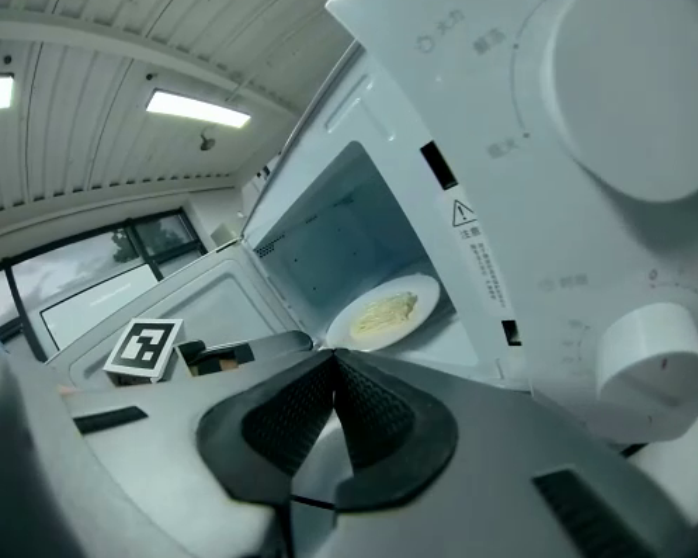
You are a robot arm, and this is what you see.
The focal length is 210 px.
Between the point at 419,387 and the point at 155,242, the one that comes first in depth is the point at 419,387.
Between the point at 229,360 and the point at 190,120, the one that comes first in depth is the point at 229,360.
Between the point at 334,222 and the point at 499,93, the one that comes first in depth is the point at 499,93.
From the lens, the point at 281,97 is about 212 cm away.
